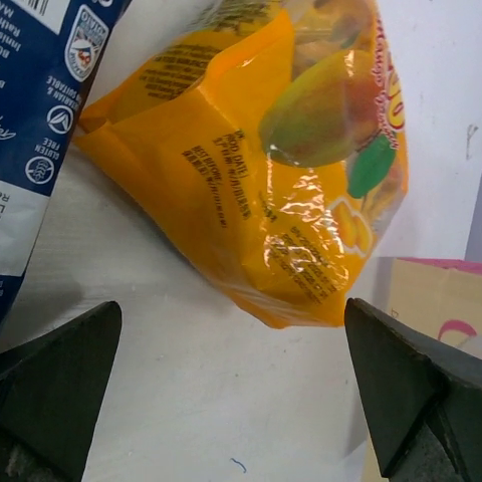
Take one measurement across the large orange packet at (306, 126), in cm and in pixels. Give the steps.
Physical span ≈ 12.0 cm
Edge pixels: (180, 249), (387, 49)
Span in the image = √((387 − 180)² + (249 − 49)²) = 288 px
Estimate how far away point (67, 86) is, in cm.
10.5
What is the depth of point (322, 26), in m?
0.14
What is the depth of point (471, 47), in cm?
44.2
